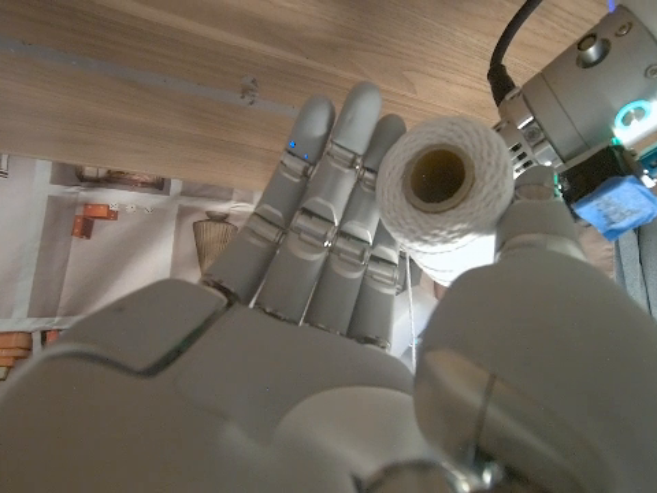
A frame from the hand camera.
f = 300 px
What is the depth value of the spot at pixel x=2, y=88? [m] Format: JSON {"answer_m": 0.340}
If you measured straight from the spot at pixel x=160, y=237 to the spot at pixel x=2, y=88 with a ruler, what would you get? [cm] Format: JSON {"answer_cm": 25.8}
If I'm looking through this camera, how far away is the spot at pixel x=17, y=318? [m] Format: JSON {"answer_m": 0.481}
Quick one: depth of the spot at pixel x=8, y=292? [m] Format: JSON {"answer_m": 0.483}
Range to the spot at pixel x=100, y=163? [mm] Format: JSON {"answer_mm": 501}
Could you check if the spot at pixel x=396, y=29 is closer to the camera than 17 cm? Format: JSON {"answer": false}
